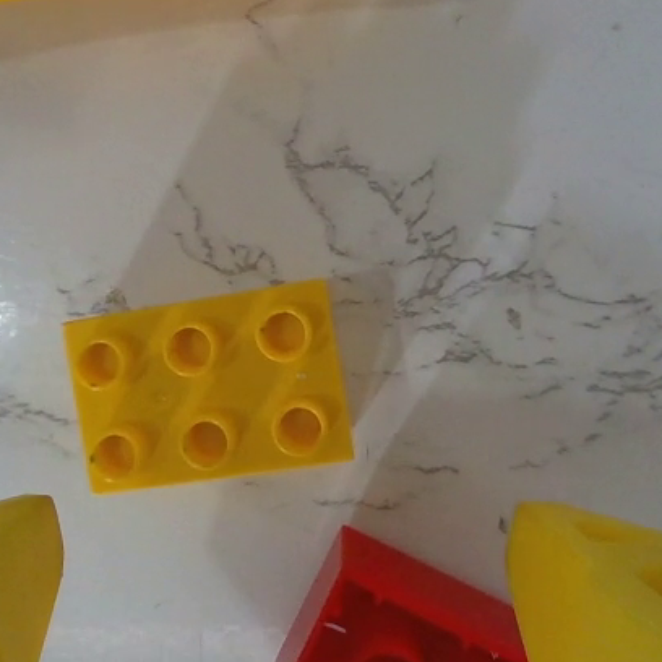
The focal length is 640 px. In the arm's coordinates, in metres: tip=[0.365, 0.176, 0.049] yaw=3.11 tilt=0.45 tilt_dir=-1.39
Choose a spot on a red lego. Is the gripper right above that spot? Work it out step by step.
Red lego: pixel (380, 612)
Where the gripper would land: (304, 464)
Gap right in the image ≈ 0.014 m
Gap up in the image ≈ -0.019 m
Image right, in the arm's axes = (cos(yaw), sin(yaw)) = (cos(3.11), sin(3.11)) = (-1.000, 0.032)
Image up, in the arm's axes = (-sin(yaw), cos(yaw)) = (-0.032, -1.000)
Move = gap right × image right + gap up × image up = 0.014 × (-1.000, 0.032) + (-0.019) × (-0.032, -1.000) = (-0.013, 0.019) m
Target = tip + move = (0.365, 0.176) + (-0.013, 0.019) = (0.352, 0.195) m
Length of the move = √((-0.013)² + 0.019²) = 0.023 m
Lined up (within 0.02 m)? 0.023 ≥ 0.02, so no
